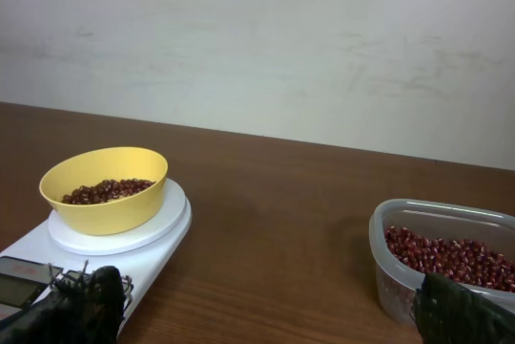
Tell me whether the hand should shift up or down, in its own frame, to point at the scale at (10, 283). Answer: down
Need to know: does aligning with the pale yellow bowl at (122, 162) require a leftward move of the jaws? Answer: yes
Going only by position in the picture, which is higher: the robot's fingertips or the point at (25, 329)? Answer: the robot's fingertips
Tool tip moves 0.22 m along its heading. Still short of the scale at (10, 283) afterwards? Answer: no
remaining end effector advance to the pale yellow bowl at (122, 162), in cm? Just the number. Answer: 27.0
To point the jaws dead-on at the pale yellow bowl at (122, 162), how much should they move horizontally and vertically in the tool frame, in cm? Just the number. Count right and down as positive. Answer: -18.5, 7.4
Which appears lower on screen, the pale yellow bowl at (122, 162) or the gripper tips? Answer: the gripper tips
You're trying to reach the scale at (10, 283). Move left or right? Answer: left
